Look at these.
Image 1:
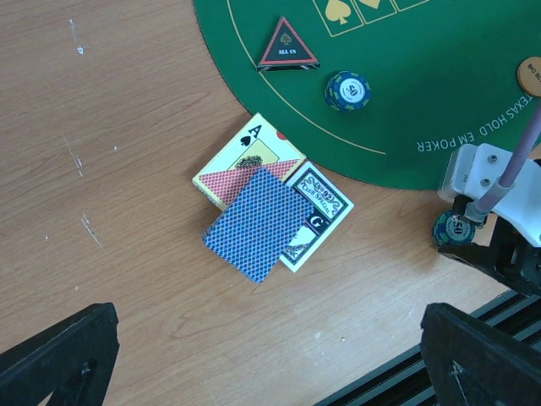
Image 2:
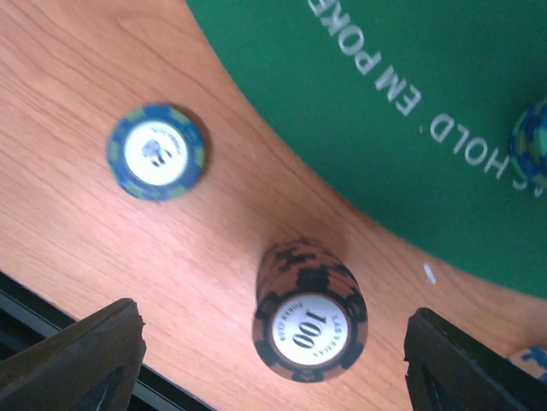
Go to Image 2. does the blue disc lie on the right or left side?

left

